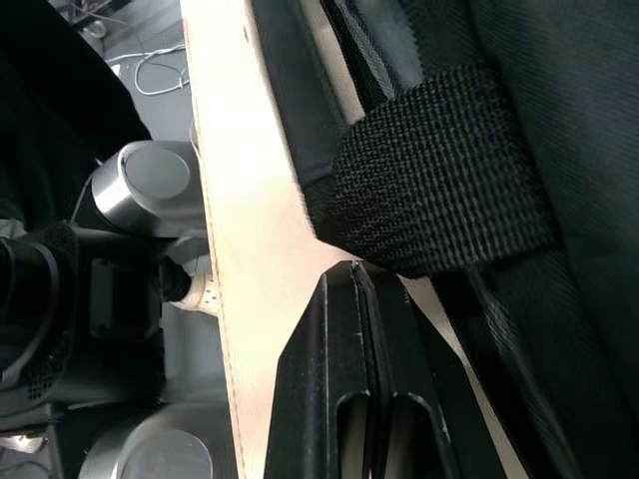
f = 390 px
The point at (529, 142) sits 62mm from the camera.
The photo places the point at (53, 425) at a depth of 255mm.
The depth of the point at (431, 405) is 57mm.
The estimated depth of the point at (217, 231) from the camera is 132mm.
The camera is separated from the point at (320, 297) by 74mm.
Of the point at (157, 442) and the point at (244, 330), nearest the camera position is the point at (244, 330).
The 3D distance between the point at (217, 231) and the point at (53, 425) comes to 223mm.
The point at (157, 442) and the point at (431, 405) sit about 237mm from each other.
